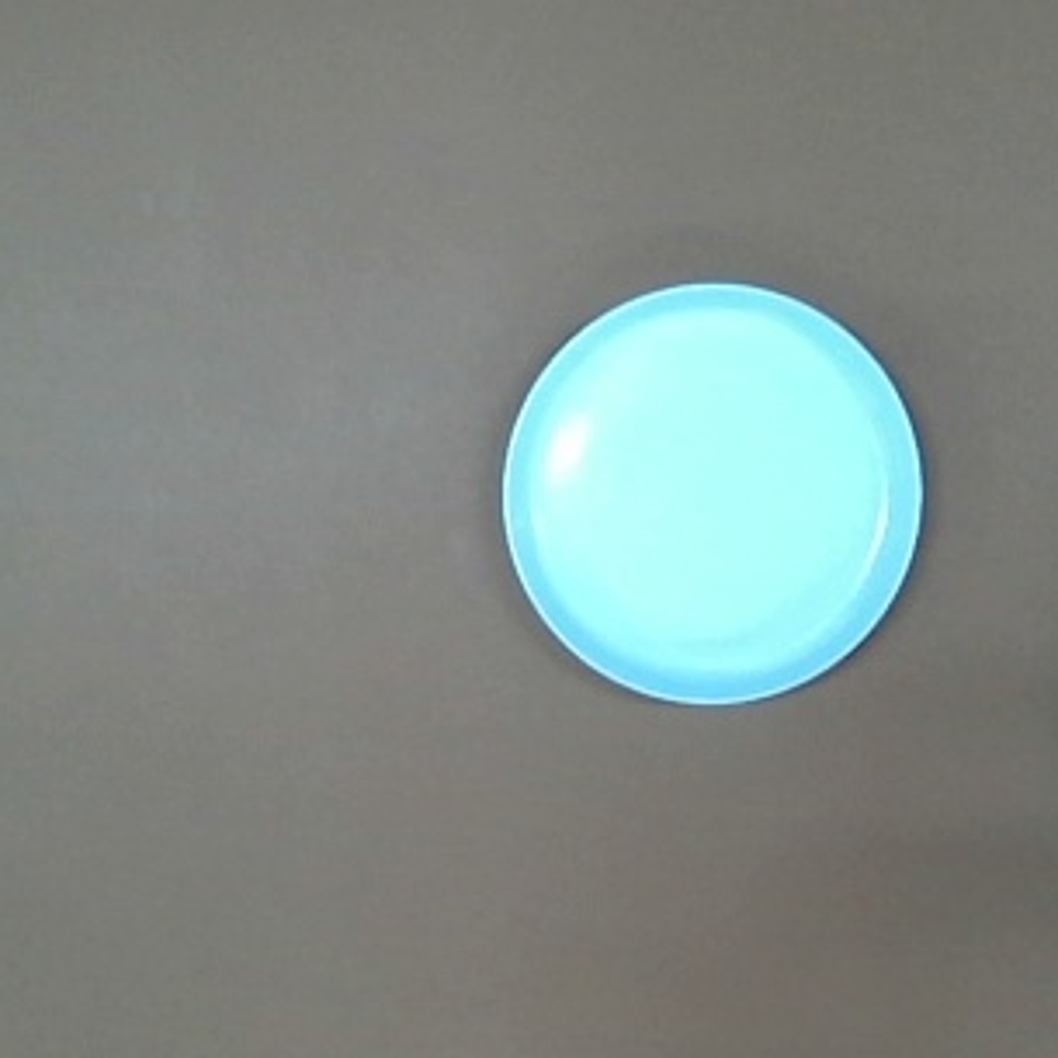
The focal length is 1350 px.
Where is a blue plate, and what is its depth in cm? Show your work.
Location: (716, 452)
Edges: (504, 494), (920, 494)
Span in the image = 920 - 504 = 416 px
Physical span ≈ 18.6 cm
Depth = focal length · physical span / span in the image = 1350 · 18.6 / 416 = 60.4 cm
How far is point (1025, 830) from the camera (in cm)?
63.0
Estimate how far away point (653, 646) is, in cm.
61.9
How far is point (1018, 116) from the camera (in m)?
0.590
